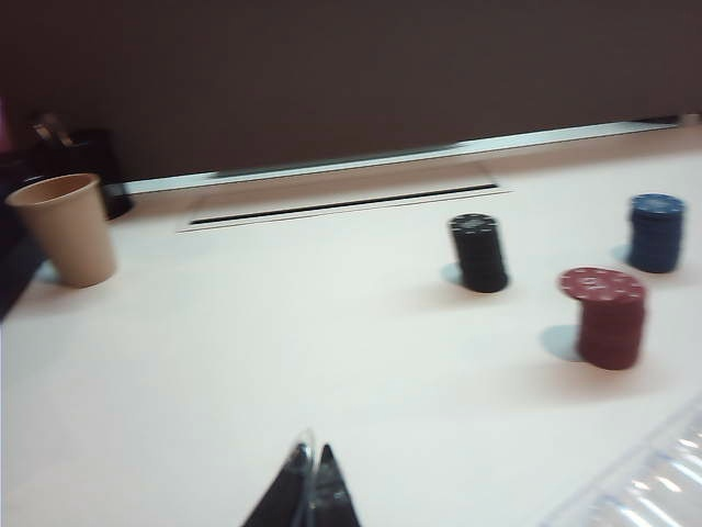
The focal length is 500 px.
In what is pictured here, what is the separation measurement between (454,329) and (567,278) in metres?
0.091

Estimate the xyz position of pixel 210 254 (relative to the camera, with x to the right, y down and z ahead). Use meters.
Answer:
(-0.160, -0.011, 0.530)

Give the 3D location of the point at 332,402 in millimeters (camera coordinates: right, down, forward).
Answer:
(-18, 88, 320)

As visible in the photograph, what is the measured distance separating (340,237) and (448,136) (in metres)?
0.266

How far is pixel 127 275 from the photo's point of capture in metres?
0.509

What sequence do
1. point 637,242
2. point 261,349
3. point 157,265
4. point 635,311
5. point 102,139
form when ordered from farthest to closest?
point 102,139 > point 157,265 > point 637,242 > point 261,349 > point 635,311

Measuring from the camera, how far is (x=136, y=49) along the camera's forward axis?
0.617m

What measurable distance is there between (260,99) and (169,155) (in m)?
0.152

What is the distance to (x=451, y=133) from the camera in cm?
69.5

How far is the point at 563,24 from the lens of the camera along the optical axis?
62.7 cm

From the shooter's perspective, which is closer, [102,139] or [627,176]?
[627,176]

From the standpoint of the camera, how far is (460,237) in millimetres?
393

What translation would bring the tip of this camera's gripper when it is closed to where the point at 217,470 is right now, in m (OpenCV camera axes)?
(-0.072, 0.079, 0.189)

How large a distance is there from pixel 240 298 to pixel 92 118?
39.3 centimetres

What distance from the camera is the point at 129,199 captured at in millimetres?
681

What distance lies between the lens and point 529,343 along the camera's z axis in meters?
0.349

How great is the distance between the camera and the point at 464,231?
0.390 m

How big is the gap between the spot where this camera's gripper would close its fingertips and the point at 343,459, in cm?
19.9

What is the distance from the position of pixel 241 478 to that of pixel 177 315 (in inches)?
7.65

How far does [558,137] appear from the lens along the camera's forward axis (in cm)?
73.0

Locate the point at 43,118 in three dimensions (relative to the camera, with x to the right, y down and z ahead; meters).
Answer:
(-0.408, -0.189, 0.643)

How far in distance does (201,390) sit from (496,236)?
0.814ft

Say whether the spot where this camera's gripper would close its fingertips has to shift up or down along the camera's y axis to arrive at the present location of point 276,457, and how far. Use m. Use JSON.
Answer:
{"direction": "down", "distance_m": 0.073}

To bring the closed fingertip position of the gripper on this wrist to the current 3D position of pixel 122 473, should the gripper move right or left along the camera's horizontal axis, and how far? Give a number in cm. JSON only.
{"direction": "left", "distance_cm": 12.8}

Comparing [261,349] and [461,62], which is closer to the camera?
[261,349]

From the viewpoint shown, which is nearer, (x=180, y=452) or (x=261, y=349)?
(x=180, y=452)

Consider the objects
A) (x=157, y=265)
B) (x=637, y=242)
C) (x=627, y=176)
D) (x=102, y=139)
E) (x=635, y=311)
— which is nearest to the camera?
(x=635, y=311)
